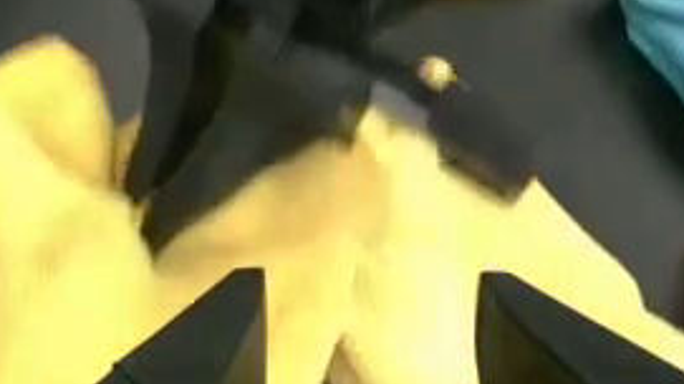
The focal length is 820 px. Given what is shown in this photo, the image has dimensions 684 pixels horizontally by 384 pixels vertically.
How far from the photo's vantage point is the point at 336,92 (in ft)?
0.782

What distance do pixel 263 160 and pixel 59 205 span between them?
65 mm

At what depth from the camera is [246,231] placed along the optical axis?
29.6 centimetres

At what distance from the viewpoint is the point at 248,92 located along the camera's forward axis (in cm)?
24.0

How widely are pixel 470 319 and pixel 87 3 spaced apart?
23.0cm

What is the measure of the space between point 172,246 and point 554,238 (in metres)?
0.202

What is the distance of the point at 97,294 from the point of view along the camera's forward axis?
0.231 m

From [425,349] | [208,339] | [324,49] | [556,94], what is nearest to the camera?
[208,339]

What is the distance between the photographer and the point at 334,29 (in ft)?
0.784

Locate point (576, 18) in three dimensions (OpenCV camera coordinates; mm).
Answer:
(154, -115, 543)

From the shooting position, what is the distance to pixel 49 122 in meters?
0.254

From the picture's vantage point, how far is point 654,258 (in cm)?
44.4

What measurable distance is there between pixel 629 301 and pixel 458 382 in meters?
0.118

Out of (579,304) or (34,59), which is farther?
(579,304)

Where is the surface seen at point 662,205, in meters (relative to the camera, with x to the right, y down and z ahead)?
(0.181, 0.007, 0.471)

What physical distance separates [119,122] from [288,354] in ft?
0.423

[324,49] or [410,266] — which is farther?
[410,266]

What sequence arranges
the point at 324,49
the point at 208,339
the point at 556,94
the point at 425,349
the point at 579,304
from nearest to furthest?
the point at 208,339, the point at 324,49, the point at 425,349, the point at 579,304, the point at 556,94

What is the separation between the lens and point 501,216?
1.308 ft

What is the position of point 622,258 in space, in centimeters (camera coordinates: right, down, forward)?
(14.5, 3.4, 43.4)

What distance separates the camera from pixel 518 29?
0.511m

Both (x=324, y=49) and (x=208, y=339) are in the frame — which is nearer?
(x=208, y=339)

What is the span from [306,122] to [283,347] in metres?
0.095
